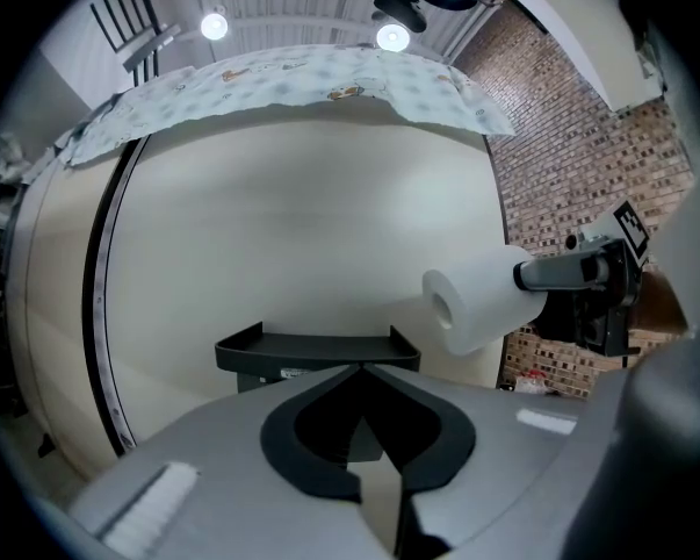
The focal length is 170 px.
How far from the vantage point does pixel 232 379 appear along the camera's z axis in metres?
0.216

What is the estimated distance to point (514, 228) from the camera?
1.436 metres

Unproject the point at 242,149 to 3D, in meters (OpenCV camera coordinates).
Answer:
(-0.195, -0.234, 0.244)

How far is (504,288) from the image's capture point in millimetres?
116

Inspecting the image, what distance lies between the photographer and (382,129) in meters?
0.258

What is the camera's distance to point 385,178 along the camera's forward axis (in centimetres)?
24.9

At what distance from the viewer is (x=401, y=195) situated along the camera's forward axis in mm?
248

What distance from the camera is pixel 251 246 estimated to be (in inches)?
9.11

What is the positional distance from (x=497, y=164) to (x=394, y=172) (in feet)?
7.712

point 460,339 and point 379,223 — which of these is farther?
point 379,223

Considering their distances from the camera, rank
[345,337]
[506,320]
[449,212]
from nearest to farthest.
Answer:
[506,320] < [345,337] < [449,212]

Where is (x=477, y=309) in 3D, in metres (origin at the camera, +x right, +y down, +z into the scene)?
(0.101, 0.023, 0.118)

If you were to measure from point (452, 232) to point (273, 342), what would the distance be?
0.294m

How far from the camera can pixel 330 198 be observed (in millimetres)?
242

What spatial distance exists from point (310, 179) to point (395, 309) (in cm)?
23.0

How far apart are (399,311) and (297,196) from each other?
0.222m

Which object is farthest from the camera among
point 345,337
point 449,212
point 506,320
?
point 449,212

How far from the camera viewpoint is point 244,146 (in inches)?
9.65

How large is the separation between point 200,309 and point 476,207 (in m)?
0.485

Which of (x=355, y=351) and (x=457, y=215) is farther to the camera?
(x=457, y=215)

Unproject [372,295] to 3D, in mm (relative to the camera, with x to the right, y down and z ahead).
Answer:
(30, 21, 233)

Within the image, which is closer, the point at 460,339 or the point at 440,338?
the point at 460,339

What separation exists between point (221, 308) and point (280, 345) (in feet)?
0.420
